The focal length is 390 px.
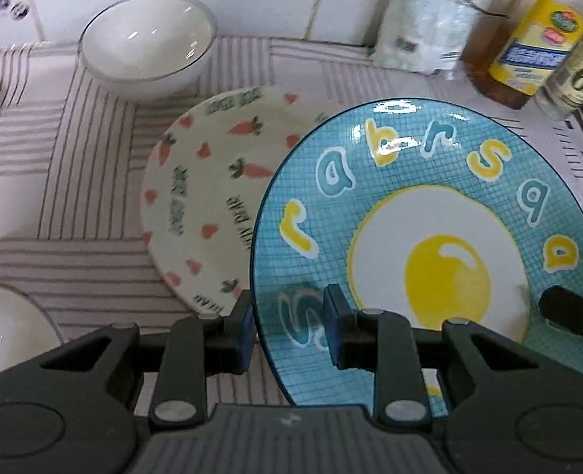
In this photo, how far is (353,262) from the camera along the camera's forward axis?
0.177 m

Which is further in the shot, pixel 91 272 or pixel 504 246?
pixel 91 272

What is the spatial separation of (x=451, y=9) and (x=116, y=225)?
1.204 ft

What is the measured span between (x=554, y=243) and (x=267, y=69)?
29.9 centimetres

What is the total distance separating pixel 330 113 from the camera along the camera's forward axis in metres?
0.312

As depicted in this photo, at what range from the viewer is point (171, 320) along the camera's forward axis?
0.848 ft

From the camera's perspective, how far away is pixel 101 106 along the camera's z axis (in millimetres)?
313

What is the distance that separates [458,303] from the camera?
0.179 meters

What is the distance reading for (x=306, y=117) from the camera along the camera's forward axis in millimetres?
309

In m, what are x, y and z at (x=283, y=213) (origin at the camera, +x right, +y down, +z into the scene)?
(-0.003, -0.010, 0.166)

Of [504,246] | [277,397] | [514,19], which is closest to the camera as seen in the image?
[504,246]

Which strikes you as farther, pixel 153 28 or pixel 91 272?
pixel 153 28

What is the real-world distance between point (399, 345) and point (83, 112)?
33.5 cm

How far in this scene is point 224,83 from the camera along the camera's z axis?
346mm

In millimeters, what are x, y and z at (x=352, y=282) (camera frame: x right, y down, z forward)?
(27, 20, 174)

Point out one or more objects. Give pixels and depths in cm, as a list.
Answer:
- blue plate [442, 208]: 19.6 cm

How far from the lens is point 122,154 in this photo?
29.8cm

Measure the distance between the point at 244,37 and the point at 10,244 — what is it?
1.020 ft
